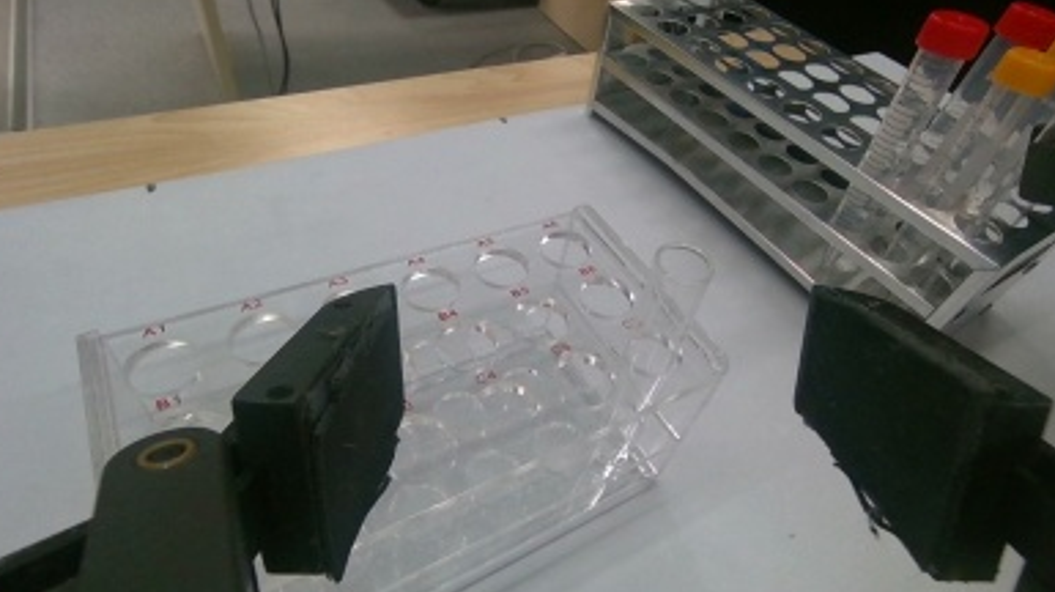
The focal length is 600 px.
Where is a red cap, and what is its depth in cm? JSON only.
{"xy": [952, 34], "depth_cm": 21.6}
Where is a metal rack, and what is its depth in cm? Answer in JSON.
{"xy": [738, 100], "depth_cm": 29.4}
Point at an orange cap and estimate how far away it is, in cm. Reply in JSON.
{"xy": [1028, 72], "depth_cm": 22.1}
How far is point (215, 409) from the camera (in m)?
0.142
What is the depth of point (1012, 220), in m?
0.246
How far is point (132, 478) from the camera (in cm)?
6.0
